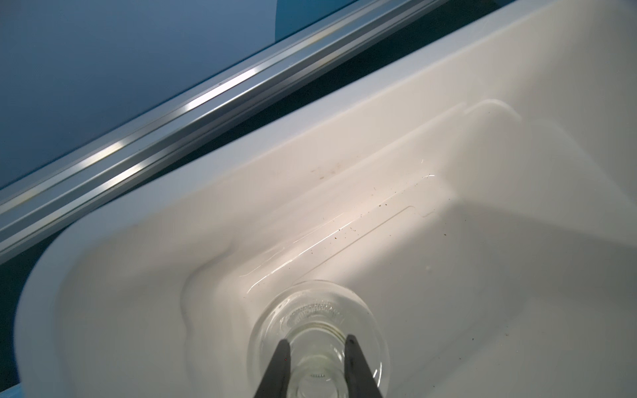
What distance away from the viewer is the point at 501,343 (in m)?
0.229

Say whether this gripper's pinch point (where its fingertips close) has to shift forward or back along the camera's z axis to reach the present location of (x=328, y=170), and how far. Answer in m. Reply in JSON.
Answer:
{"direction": "forward", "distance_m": 0.051}

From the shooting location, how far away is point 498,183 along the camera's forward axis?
22.1cm

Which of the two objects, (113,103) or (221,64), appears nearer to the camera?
(113,103)

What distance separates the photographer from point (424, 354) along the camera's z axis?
0.223 m

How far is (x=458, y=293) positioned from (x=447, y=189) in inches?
4.38

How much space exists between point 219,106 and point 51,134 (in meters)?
0.128

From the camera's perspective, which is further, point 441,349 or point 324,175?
point 441,349

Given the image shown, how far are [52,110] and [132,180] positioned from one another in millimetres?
65

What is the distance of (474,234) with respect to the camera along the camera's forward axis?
25.7 cm

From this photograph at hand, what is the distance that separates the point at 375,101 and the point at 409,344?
0.216m

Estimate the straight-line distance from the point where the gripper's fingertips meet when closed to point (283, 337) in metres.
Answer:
0.027

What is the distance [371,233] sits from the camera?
0.249 meters

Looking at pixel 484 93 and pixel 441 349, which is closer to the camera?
pixel 484 93

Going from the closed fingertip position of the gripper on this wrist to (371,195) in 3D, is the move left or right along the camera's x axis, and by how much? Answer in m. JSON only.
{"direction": "right", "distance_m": 0.063}

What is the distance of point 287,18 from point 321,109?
183 mm

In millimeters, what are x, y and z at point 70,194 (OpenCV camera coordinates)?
(-204, -19, 187)

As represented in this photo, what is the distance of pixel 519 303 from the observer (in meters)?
0.239

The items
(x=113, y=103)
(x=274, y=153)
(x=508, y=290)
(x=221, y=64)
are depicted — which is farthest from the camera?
(x=508, y=290)

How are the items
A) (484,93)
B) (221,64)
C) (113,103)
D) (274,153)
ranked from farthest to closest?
1. (221,64)
2. (113,103)
3. (484,93)
4. (274,153)

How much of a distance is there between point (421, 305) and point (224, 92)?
0.283 meters

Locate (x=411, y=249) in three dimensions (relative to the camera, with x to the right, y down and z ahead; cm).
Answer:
(10.9, 3.3, 24.8)

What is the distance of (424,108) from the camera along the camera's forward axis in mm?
145

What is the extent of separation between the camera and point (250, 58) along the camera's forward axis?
22.6 centimetres

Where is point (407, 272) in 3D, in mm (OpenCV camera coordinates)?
(102, 55, 242)

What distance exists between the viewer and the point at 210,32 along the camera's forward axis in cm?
18.9

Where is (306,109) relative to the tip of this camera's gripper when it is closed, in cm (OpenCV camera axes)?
(-0.3, -9.9, 1.2)
